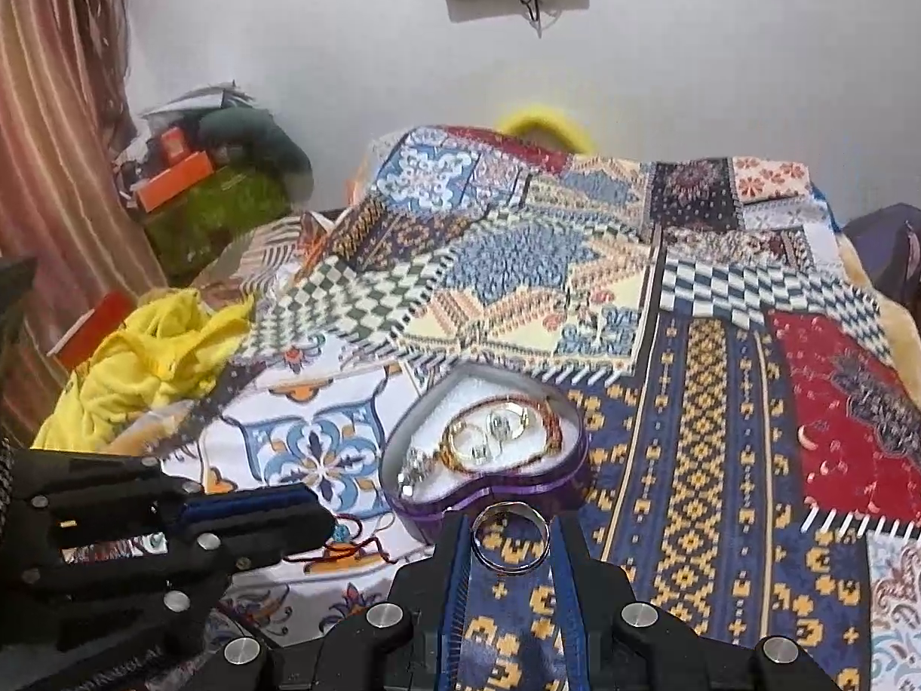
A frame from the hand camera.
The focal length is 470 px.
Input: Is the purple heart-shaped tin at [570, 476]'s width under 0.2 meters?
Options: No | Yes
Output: Yes
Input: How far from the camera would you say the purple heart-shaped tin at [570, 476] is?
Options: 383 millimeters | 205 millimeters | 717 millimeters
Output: 205 millimeters
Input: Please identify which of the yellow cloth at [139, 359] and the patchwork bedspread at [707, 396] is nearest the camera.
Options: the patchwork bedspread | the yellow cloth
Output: the patchwork bedspread
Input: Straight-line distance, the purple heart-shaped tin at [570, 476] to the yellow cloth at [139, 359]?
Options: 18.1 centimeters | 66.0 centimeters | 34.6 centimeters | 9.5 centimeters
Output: 66.0 centimeters
